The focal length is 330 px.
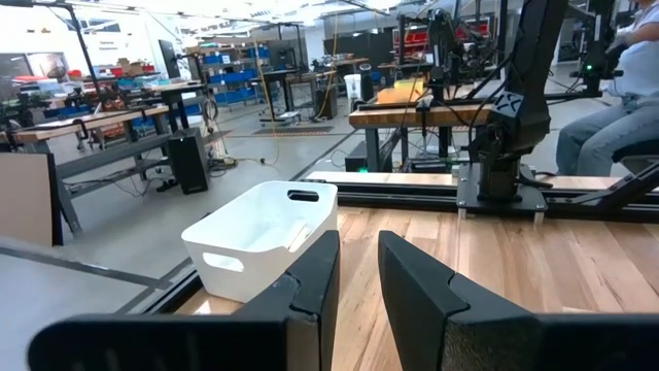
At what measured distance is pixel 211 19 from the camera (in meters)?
4.97

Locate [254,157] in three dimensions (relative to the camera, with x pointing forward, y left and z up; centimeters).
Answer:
(425.1, 97.5, 39.6)

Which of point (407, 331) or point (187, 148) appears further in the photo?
point (187, 148)

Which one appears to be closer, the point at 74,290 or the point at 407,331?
the point at 407,331

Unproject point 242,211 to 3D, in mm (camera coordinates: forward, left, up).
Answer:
(499, 133, -35)

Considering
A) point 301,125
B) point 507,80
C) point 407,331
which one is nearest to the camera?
point 407,331

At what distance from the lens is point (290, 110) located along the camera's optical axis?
5801 millimetres

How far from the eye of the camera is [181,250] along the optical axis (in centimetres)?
230.0

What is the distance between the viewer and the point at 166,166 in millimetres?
3960

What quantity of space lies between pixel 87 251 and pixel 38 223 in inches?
20.86

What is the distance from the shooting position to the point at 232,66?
5330mm

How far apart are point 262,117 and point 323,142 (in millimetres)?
1871

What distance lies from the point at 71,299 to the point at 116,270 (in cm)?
28.1

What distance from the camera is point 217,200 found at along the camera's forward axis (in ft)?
10.15

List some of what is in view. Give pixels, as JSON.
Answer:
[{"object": "white bin", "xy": [262, 242]}, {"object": "seated person", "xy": [608, 113]}]

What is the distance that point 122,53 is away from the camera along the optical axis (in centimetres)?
455.0

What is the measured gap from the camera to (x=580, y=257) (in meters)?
0.40

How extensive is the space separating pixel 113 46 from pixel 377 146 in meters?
4.54
